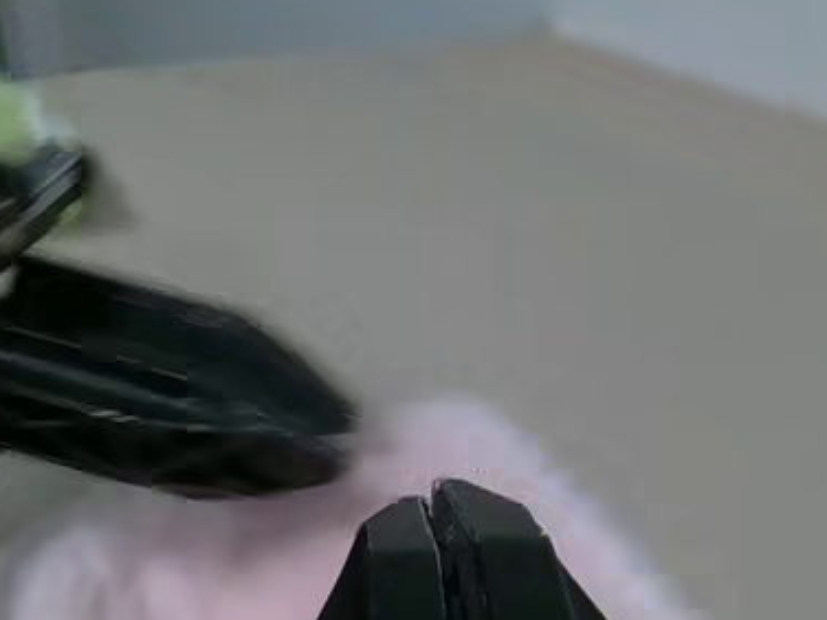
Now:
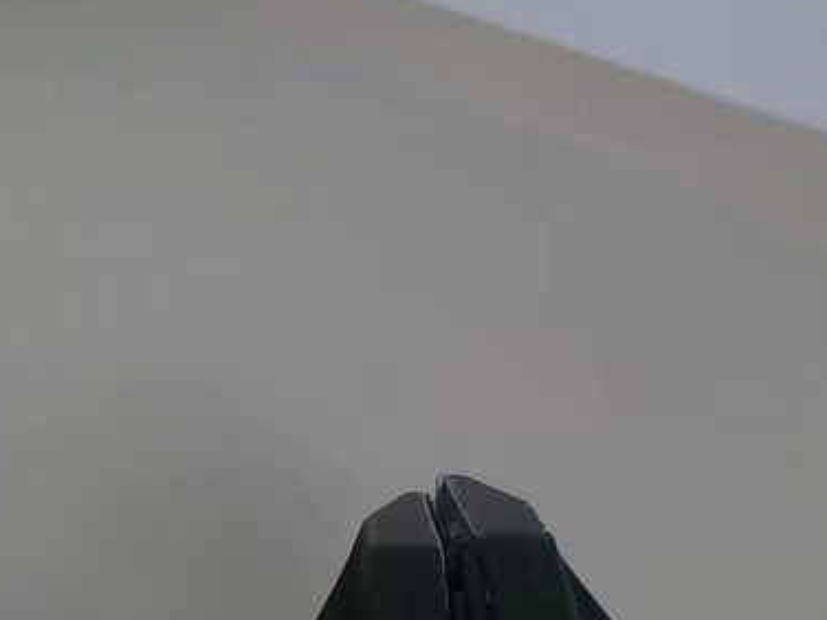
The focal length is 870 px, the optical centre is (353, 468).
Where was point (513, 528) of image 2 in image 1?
on the gripper
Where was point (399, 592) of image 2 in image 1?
on the gripper
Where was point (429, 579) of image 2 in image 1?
on the gripper
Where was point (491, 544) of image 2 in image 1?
on the gripper
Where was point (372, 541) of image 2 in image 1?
on the gripper
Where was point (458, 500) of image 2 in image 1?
on the gripper
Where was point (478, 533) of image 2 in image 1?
on the gripper
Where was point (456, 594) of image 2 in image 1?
on the gripper
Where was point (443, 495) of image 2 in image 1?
on the gripper
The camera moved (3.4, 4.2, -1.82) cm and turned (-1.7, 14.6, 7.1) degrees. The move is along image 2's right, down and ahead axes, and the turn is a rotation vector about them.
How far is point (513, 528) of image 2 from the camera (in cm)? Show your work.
Same point in image 1: it moves with the camera, so can't triangulate
Estimated depth ≈ 7.7 cm
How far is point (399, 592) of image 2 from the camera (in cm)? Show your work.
Same point in image 1: it moves with the camera, so can't triangulate
Estimated depth ≈ 7.0 cm
